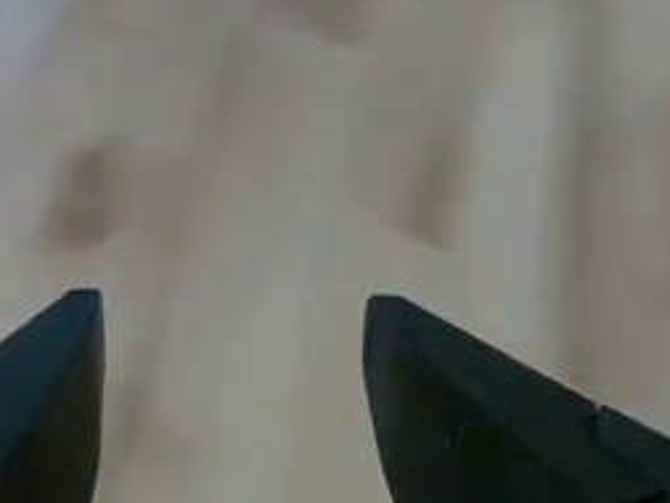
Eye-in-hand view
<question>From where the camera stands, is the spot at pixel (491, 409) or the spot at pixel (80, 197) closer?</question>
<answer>spot at pixel (491, 409)</answer>
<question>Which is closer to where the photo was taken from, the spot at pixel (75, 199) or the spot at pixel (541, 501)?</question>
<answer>spot at pixel (541, 501)</answer>
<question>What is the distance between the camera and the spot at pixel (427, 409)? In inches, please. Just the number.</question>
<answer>3.6</answer>
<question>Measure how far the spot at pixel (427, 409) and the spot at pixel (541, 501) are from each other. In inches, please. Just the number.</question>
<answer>0.8</answer>
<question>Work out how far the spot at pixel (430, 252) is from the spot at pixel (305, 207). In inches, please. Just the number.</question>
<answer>1.7</answer>
